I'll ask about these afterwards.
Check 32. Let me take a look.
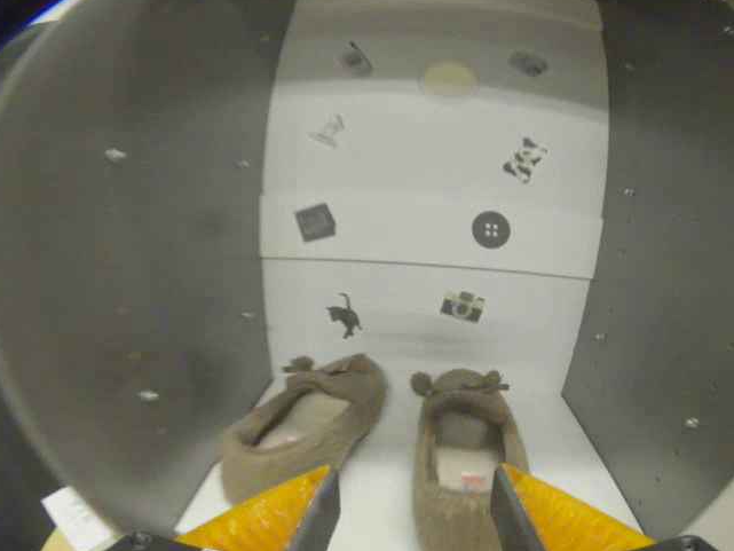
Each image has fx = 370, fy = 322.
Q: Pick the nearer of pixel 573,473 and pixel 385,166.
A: pixel 573,473
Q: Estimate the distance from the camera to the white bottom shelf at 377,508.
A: 23.0 cm
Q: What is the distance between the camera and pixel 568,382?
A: 35.8 cm
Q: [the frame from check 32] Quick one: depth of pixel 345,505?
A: 23.1 cm
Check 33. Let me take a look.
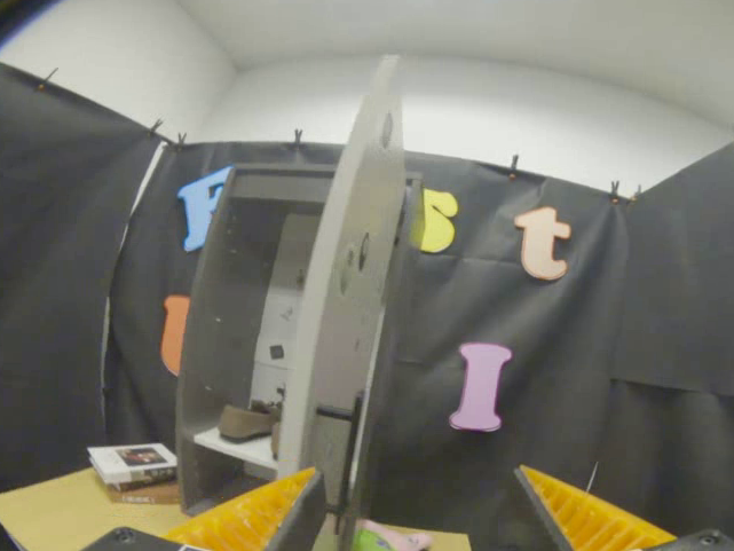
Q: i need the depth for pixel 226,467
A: 77.2 cm
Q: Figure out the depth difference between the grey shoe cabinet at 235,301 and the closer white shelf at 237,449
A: 17.8 cm
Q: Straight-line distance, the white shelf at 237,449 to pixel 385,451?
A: 58.2 cm
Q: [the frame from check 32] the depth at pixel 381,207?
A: 36.4 cm
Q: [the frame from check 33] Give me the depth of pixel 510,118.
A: 166.9 cm
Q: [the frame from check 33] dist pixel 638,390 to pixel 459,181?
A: 95.9 cm
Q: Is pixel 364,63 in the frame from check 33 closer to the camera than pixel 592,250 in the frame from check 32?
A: no
